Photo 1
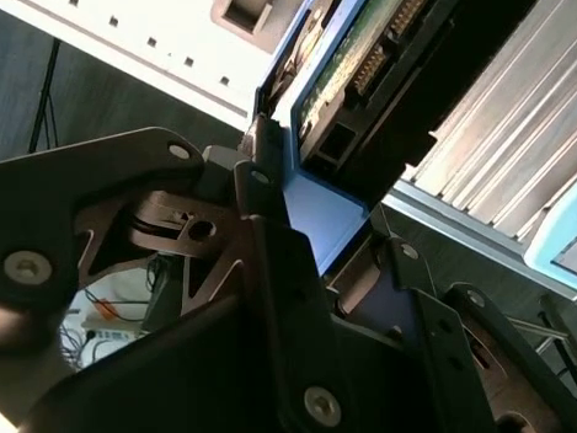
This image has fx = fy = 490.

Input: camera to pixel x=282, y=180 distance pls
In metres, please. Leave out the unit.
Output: 0.126
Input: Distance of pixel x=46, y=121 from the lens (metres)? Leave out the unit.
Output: 1.241
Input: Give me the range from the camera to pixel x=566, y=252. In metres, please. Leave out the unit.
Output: 0.571
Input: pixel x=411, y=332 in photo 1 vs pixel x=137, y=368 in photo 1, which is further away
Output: pixel x=411, y=332 in photo 1
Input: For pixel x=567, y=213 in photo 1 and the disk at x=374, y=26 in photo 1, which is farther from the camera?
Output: pixel x=567, y=213 in photo 1
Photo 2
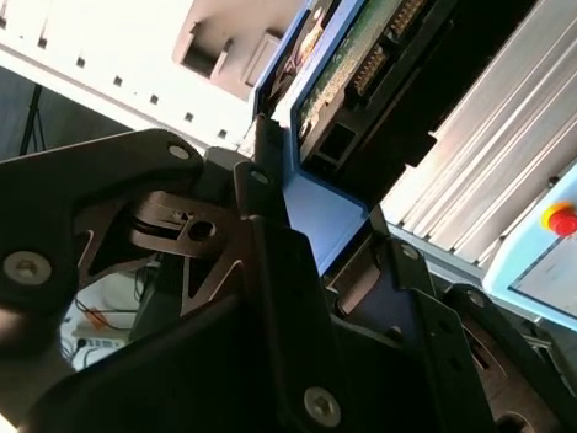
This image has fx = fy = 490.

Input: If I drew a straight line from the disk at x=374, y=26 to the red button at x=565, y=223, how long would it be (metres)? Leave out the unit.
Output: 0.484
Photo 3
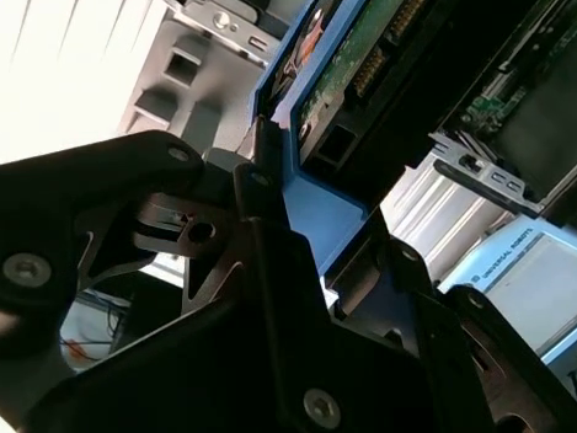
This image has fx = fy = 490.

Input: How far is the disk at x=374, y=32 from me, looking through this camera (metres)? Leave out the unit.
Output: 0.123
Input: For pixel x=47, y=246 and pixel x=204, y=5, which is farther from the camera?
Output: pixel x=204, y=5
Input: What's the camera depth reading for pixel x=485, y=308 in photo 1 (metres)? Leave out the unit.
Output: 0.121
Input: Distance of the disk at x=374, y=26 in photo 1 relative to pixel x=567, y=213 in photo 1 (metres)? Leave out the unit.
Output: 0.503
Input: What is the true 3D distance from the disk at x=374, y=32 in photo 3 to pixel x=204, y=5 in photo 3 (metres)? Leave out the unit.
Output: 0.205
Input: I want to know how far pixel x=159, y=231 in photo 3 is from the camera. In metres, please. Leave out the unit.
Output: 0.106
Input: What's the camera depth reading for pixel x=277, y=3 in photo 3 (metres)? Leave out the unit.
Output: 0.308
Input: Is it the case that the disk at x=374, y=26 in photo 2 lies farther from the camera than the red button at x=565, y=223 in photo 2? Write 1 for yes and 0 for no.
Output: 0
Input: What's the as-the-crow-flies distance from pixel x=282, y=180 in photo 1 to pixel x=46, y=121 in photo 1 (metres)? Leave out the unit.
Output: 1.303
